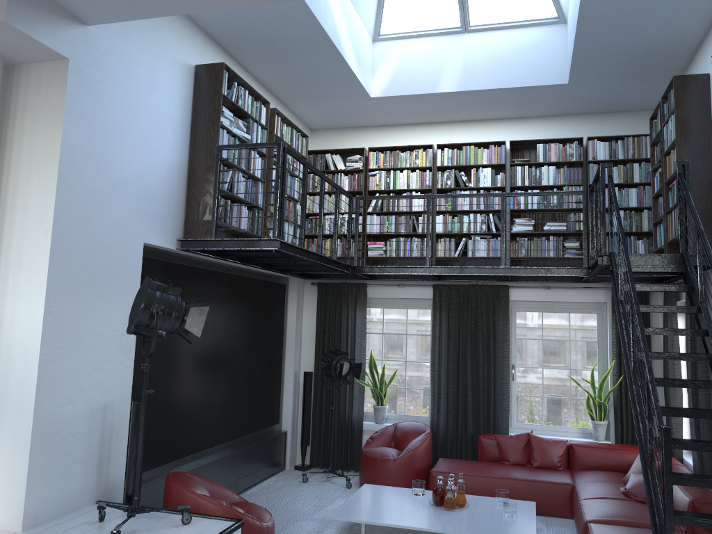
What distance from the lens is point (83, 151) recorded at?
4.23 m

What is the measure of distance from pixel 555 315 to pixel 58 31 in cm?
608

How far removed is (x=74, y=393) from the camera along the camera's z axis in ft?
13.6

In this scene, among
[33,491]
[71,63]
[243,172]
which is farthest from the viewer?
[243,172]

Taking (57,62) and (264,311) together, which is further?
(264,311)

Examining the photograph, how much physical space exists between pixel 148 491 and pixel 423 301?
4.14m

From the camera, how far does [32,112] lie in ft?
13.6

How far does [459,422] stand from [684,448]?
12.5 feet

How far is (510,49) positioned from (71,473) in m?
5.93

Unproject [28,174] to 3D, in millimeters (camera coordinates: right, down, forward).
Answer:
(-2168, -450, 4074)

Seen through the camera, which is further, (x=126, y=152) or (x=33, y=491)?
(x=126, y=152)

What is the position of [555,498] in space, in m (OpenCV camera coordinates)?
(1.99, 2.56, 6.15)

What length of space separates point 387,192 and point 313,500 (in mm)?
3818

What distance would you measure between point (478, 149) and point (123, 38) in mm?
4494

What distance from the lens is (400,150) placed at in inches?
320

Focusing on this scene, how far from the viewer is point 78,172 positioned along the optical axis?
4187 mm

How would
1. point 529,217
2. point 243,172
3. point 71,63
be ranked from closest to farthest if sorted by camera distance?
1. point 71,63
2. point 243,172
3. point 529,217

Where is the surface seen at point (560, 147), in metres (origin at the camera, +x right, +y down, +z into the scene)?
(2.47, -1.15, 7.43)

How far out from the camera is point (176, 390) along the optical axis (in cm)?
555

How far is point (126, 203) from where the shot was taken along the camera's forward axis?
15.4 feet

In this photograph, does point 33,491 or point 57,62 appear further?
point 57,62

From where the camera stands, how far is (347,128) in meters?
8.50

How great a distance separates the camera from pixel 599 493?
5.64 meters
